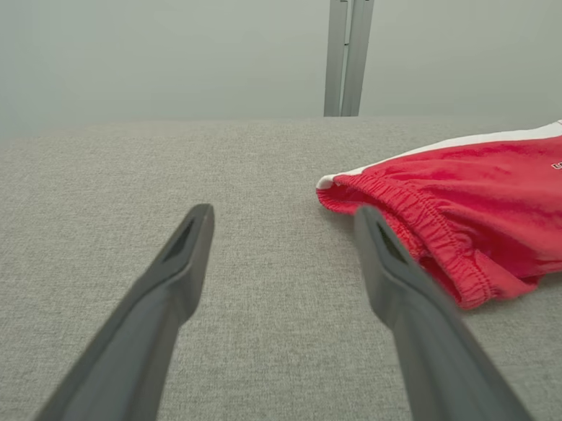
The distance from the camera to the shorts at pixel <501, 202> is 21.0 cm.
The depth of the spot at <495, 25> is 65.8 cm.
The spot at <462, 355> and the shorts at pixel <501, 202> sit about 17.8 cm from each other.
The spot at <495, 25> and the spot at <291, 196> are 64.0 cm apart.
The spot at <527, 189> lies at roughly 21.9 cm from the camera.
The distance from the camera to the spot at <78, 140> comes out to 40.6 cm.
